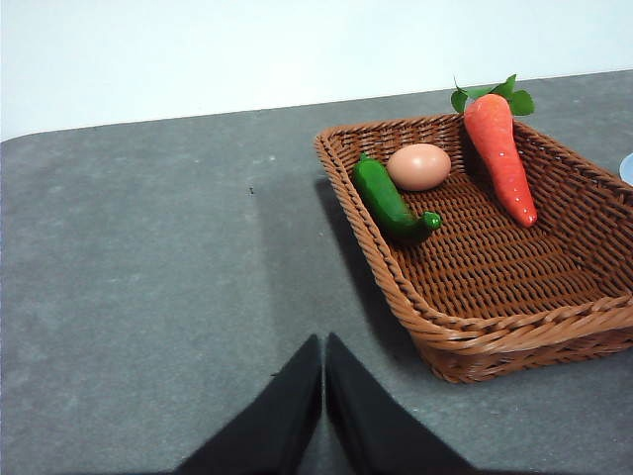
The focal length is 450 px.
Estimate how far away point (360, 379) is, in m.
0.094
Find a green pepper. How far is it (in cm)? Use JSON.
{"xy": [388, 202], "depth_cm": 36.0}
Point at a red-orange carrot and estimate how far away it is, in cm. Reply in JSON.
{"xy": [499, 152], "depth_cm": 38.8}
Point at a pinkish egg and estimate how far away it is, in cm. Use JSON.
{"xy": [418, 167], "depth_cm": 40.5}
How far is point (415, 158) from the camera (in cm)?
40.7
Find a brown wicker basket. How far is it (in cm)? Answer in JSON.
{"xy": [514, 297], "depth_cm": 30.1}
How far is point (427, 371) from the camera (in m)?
0.266
